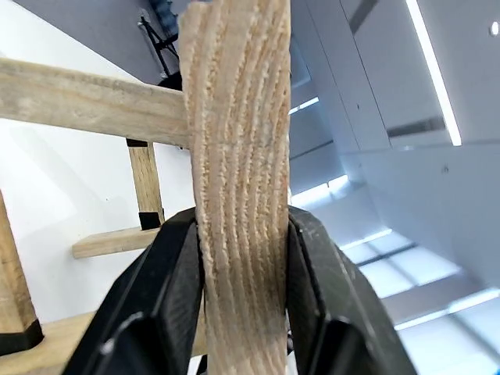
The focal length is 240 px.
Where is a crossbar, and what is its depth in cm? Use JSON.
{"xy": [78, 98], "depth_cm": 8.4}
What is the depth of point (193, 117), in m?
0.069
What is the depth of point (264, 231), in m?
0.075
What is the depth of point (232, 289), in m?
0.076
